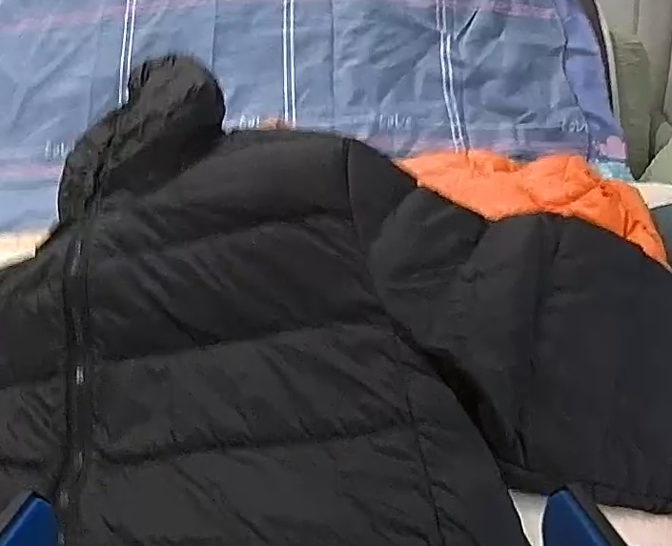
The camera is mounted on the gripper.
range to the spot at pixel <603, 87>	44 inches
camera range to the spot at pixel <595, 466>	11 inches
estimated depth of the spot at pixel <540, 333>	13 inches
farthest of the spot at pixel <521, 540> and the spot at pixel <318, 394>	the spot at pixel <318, 394>
range to the spot at pixel <385, 293>	15 inches
sensor-to-spot at pixel <307, 524> distance	11 inches
